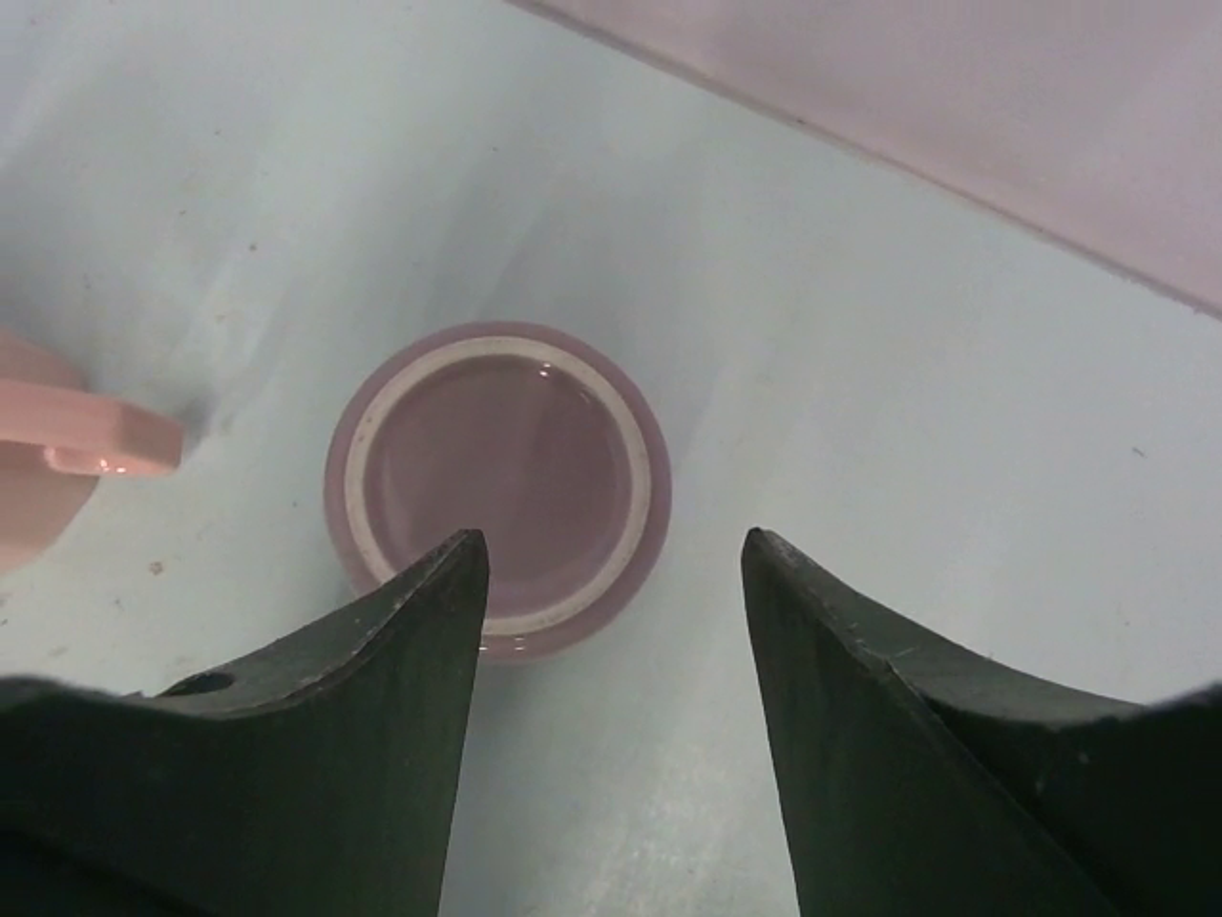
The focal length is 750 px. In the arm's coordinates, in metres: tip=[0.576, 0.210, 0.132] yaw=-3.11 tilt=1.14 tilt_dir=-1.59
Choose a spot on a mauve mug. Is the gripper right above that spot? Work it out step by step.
Mauve mug: at (497, 482)
Where the gripper would land: (602, 562)
Gap right in the image: about -0.025 m
Gap up in the image: about 0.019 m
Image right, in the arm's axes = (cos(yaw), sin(yaw)) = (cos(-3.11), sin(-3.11)) = (-1.000, -0.032)
Image up, in the arm's axes = (-sin(yaw), cos(yaw)) = (0.032, -1.000)
Move = gap right * image right + gap up * image up = -0.025 * (-1.000, -0.032) + 0.019 * (0.032, -1.000) = (0.026, -0.018) m
Goal = tip + move = (0.576, 0.210) + (0.026, -0.018) = (0.602, 0.192) m
Distance to move = sqrt(0.026^2 + (-0.018)^2) = 0.032 m
Lined up (within 0.02 m)? 0.032 >= 0.02, so no
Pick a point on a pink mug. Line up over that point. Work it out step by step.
Pink mug: at (48, 469)
Where the gripper would land: (602, 562)
Gap right in the image: about -0.173 m
Gap up in the image: about 0.036 m
Image right, in the arm's axes = (cos(yaw), sin(yaw)) = (cos(-3.11), sin(-3.11)) = (-1.000, -0.032)
Image up, in the arm's axes = (-sin(yaw), cos(yaw)) = (0.032, -1.000)
Move = gap right * image right + gap up * image up = -0.173 * (-1.000, -0.032) + 0.036 * (0.032, -1.000) = (0.174, -0.030) m
Goal = tip + move = (0.576, 0.210) + (0.174, -0.030) = (0.750, 0.180) m
Distance to move = sqrt(0.174^2 + (-0.030)^2) = 0.177 m
Lined up before the move (within 0.02 m)? 0.177 >= 0.02, so no
